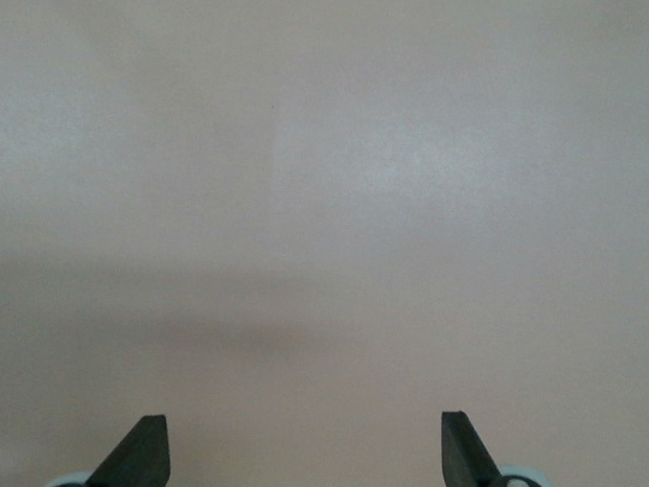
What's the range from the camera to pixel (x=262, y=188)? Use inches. 26.3 inches
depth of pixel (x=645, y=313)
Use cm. 65.7 centimeters
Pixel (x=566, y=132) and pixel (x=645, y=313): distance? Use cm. 28.7 centimeters
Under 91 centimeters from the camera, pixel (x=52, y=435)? Yes
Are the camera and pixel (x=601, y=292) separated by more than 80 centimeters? No
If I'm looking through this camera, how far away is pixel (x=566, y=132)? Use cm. 64.2 centimeters
